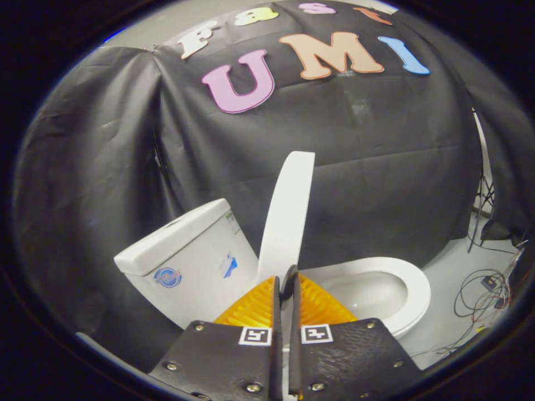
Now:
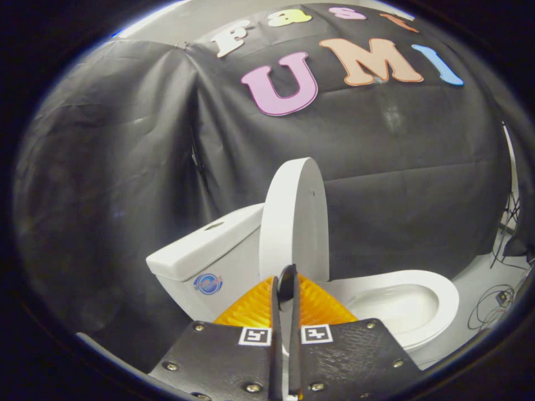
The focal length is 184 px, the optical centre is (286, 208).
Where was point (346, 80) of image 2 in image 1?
[302, 74]
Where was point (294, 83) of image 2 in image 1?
[252, 80]
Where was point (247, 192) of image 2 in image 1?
[209, 190]
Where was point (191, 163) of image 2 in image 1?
[154, 164]
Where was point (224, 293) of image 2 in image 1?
[185, 286]
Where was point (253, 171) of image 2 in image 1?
[214, 168]
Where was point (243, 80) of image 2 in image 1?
[203, 80]
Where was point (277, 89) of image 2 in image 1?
[235, 87]
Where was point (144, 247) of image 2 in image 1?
[114, 249]
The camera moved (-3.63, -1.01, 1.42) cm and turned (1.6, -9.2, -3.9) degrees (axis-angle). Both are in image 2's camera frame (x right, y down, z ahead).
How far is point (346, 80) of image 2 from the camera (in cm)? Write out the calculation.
In image 1: (302, 74)
Lens distortion: too large to triangulate
Depth ≈ 45.4 cm
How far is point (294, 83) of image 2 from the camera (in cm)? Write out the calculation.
In image 1: (252, 80)
Lens distortion: too large to triangulate
Depth ≈ 52.5 cm
